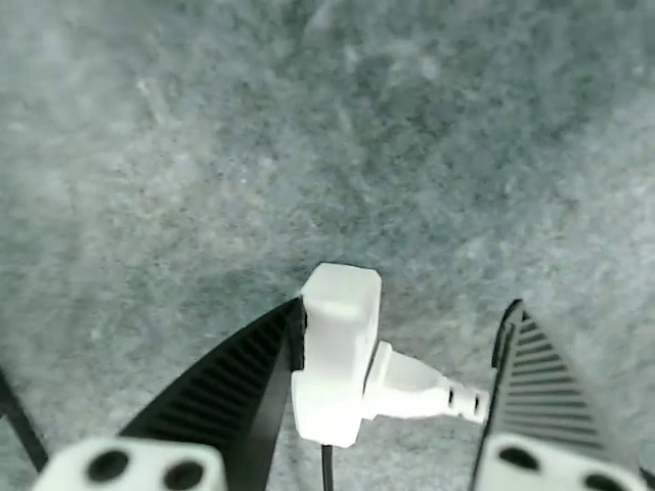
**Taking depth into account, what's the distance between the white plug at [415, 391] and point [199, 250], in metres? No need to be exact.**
0.08

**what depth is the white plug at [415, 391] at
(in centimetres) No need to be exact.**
15

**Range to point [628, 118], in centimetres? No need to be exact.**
12

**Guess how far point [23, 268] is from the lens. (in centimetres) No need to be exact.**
14

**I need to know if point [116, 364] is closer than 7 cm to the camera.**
No.

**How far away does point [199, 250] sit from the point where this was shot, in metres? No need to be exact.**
0.14

